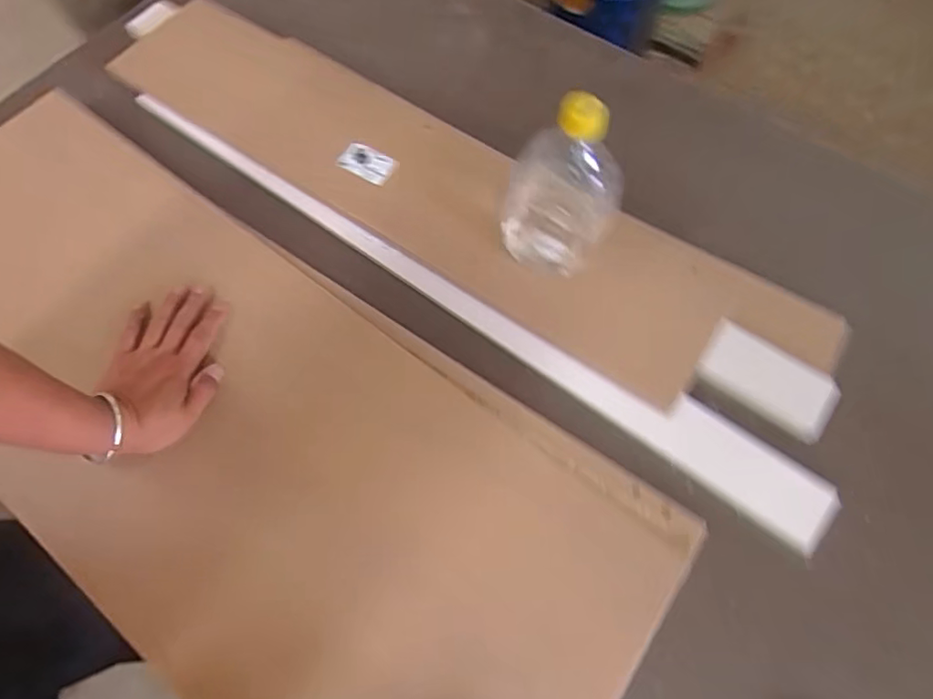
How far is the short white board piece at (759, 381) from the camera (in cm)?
54.0
